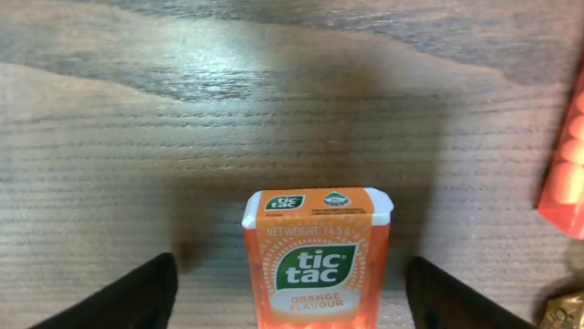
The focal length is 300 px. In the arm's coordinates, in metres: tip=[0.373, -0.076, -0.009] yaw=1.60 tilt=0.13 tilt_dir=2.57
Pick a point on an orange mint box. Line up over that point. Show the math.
Orange mint box: pixel (314, 265)
Where the gripper would land: (286, 274)
Error right in the image ≈ 0.008 m
Error up in the image ≈ 0.018 m
Image right, in the arm's axes = (cos(yaw), sin(yaw)) = (cos(1.60), sin(1.60)) = (-0.029, 1.000)
Image up, in the arm's axes = (-sin(yaw), cos(yaw)) = (-1.000, -0.029)
Move = error right × image right + error up × image up = 0.008 × (-0.029, 1.000) + 0.018 × (-1.000, -0.029) = (-0.018, 0.007) m
Target = tip + move = (0.373, -0.076) + (-0.018, 0.007) = (0.355, -0.069) m
Length of the move = √((-0.018)² + 0.007²) = 0.019 m
Lined up before moving (within 0.02 m)? 0.019 < 0.02, so yes
